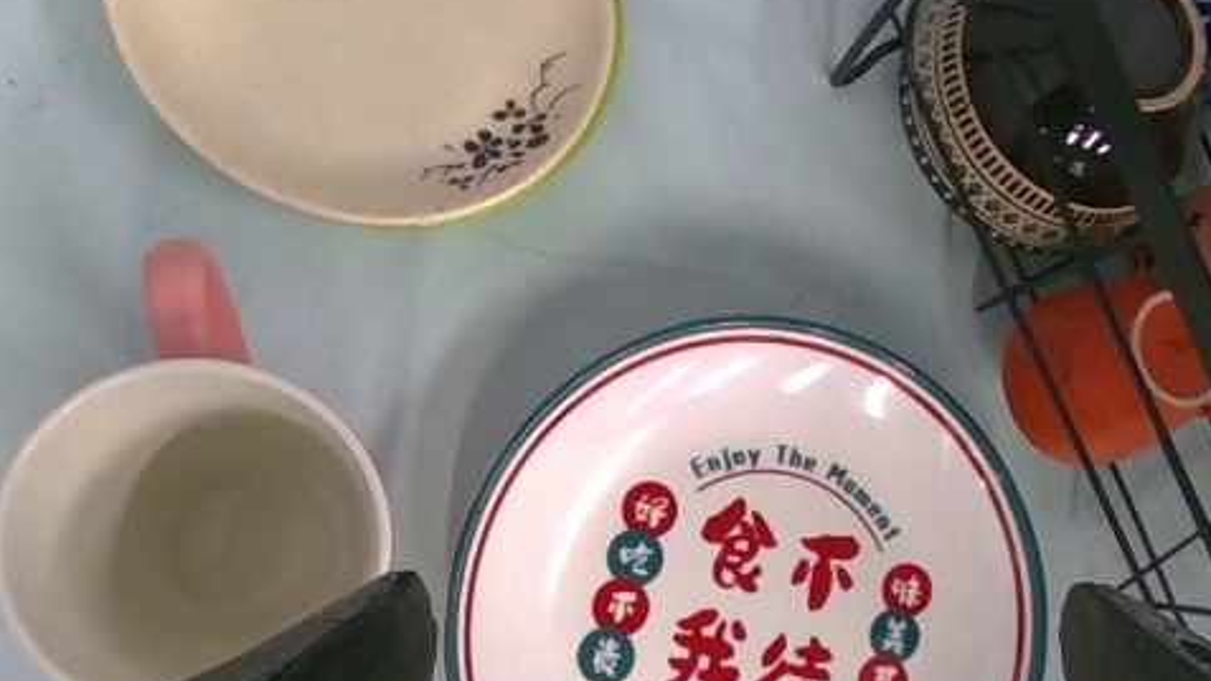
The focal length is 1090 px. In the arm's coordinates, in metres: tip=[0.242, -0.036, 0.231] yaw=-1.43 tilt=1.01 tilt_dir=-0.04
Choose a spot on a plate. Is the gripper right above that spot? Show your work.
Plate: pixel (745, 649)
Where the gripper would land: (564, 594)
Offset right in the image ≈ 0.060 m
Offset up in the image ≈ -0.018 m
Image right, in the arm's axes = (cos(yaw), sin(yaw)) = (cos(-1.43), sin(-1.43)) = (0.140, -0.990)
Image up, in the arm's axes = (-sin(yaw), cos(yaw)) = (0.990, 0.140)
Move = offset right · image right + offset up · image up = 0.060 · (0.140, -0.990) + (-0.018) · (0.990, 0.140) = (-0.009, -0.062) m
New position = tip + move = (0.242, -0.036) + (-0.009, -0.062) = (0.233, -0.098) m
Distance to move = √((-0.009)² + (-0.062)²) = 0.063 m
Lined up (within 0.02 m)? 0.063 ≥ 0.02, so no
